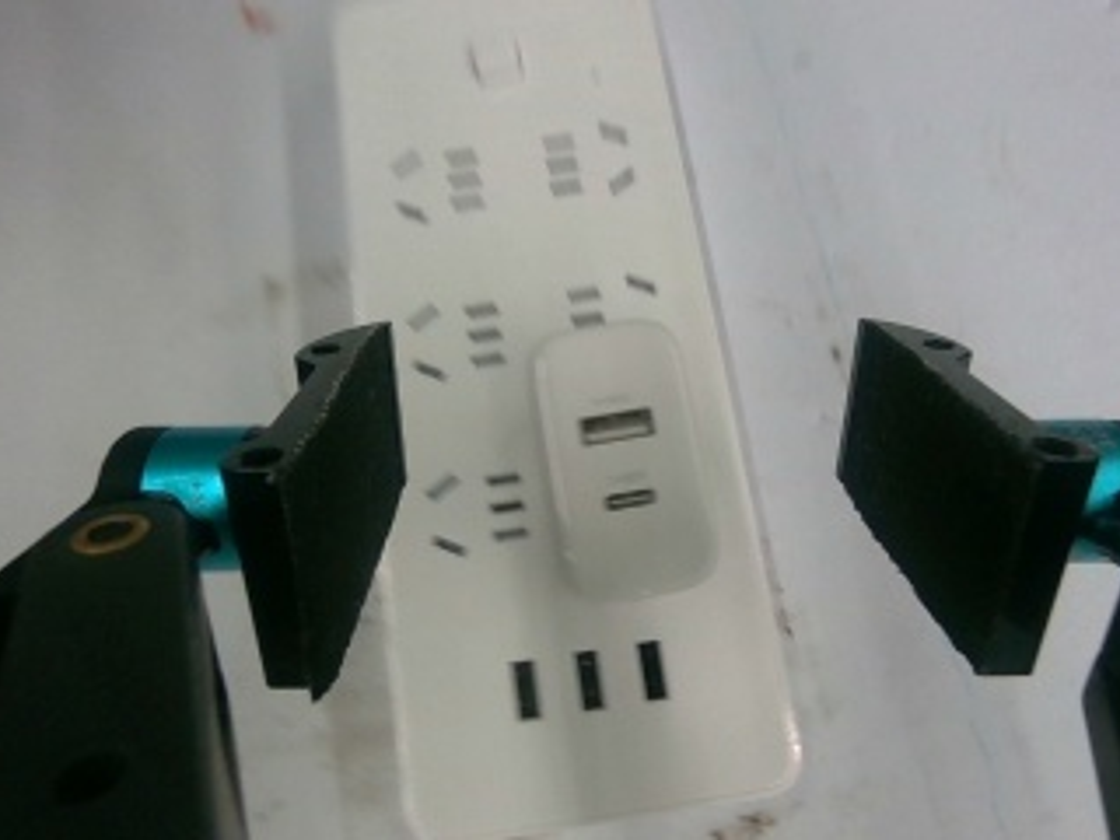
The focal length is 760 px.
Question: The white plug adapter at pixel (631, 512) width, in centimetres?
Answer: 3.3 cm

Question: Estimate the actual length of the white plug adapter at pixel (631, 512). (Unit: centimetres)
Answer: 6.4 cm

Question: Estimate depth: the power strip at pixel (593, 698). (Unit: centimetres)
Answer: 16.6 cm

